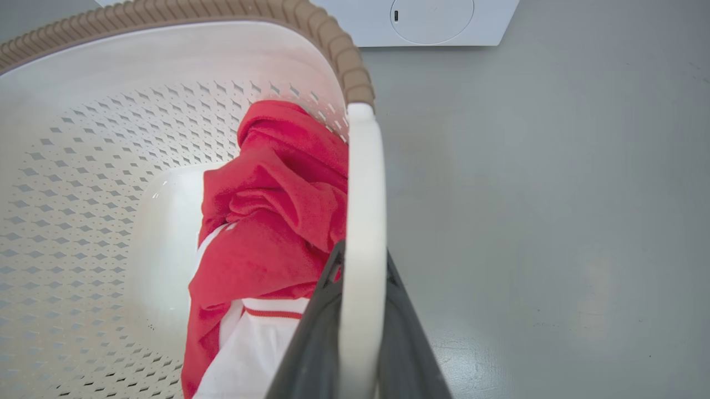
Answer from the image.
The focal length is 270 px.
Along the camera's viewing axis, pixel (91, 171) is 22.9 cm out.
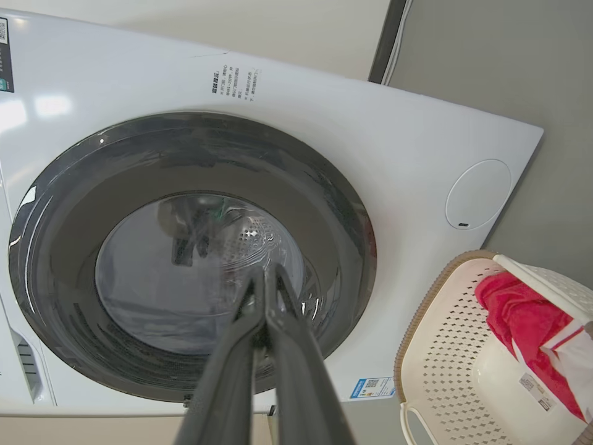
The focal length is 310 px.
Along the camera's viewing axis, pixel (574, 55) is 45.0 cm out.
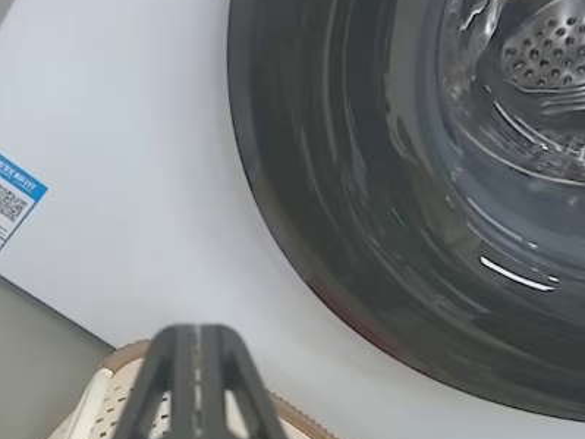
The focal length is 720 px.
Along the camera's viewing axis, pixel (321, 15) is 37.8 cm out.
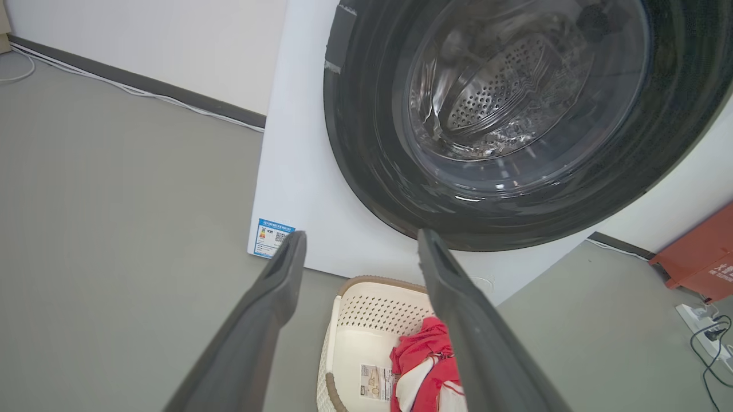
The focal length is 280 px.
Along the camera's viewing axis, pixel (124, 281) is 47.3 cm out.
